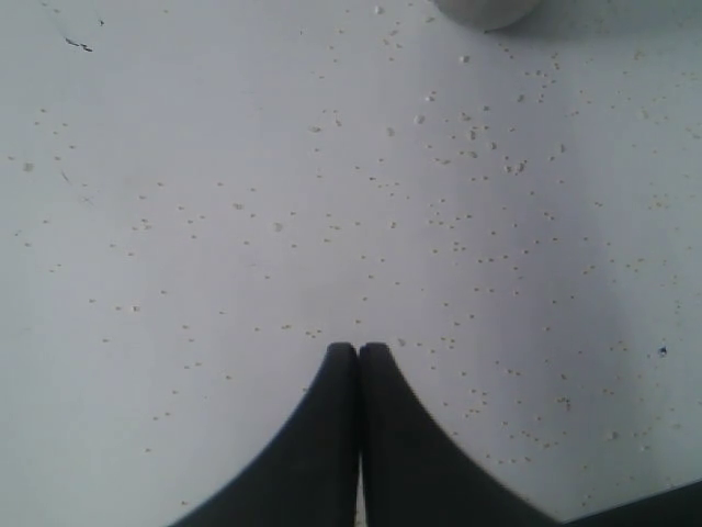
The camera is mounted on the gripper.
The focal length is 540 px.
(1) Which is nearest the camera out of pixel (x=27, y=239) and pixel (x=641, y=265)?
Solution: pixel (x=27, y=239)
(2) Looking at this photo, what's the depth of pixel (x=83, y=249) (centimeters)?
Solution: 27.6
(3) Roughly how far is pixel (x=275, y=255) from pixel (x=641, y=265) in the actual scene (centimeters)?
Solution: 21.1
(4) What is the depth value of pixel (x=275, y=255) (centimeters)?
Solution: 28.8
